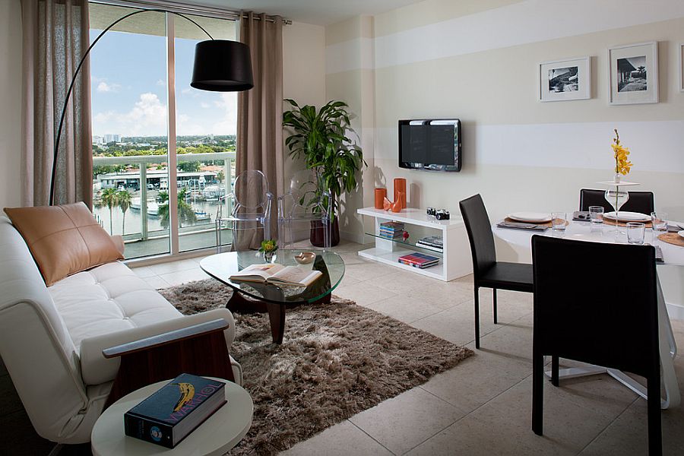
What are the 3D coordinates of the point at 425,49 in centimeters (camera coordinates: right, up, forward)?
(83, 176, 495)

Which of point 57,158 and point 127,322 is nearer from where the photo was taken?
point 127,322

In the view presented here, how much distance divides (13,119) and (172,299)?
2031mm

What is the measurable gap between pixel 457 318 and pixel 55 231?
266 centimetres

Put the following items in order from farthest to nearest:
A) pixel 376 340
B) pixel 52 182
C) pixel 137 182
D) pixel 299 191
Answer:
pixel 299 191, pixel 137 182, pixel 52 182, pixel 376 340

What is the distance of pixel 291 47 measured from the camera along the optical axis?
5.74 metres

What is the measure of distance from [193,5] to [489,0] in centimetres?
281

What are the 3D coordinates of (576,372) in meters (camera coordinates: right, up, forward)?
(1.21, -0.74, 2.58)

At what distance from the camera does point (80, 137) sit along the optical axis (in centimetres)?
435

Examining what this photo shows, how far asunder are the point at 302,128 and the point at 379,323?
3096 mm

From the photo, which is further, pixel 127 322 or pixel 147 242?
pixel 147 242

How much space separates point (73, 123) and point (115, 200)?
2.75 ft

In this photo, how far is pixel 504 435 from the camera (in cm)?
209

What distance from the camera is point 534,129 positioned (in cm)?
407

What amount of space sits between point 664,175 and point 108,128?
4576mm

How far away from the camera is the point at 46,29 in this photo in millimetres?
4062

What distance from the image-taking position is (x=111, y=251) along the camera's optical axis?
344cm

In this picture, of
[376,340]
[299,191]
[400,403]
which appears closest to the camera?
[400,403]

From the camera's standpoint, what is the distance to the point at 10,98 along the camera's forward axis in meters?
4.07

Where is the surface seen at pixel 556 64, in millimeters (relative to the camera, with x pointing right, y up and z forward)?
(1651, 1260, 3852)

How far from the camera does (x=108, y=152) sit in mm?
4707

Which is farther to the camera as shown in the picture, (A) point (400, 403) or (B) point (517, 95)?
(B) point (517, 95)

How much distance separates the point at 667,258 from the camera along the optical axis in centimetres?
202
